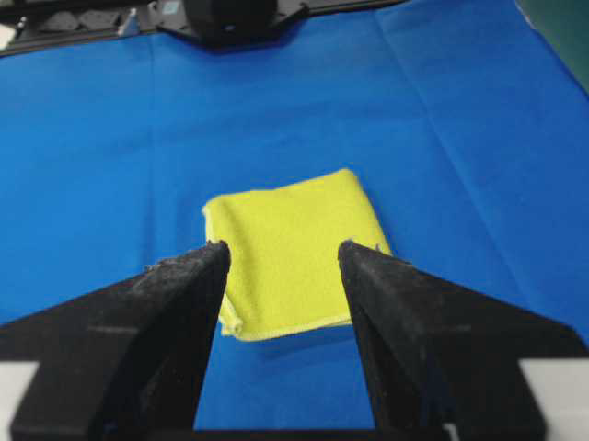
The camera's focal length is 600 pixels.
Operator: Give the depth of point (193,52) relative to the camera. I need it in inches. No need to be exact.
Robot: 29
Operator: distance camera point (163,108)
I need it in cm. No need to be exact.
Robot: 66
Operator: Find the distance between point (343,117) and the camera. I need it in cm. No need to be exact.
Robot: 62
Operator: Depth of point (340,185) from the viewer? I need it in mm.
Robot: 519
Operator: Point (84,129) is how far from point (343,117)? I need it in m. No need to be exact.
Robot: 0.28
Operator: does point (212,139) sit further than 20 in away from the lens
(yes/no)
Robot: yes
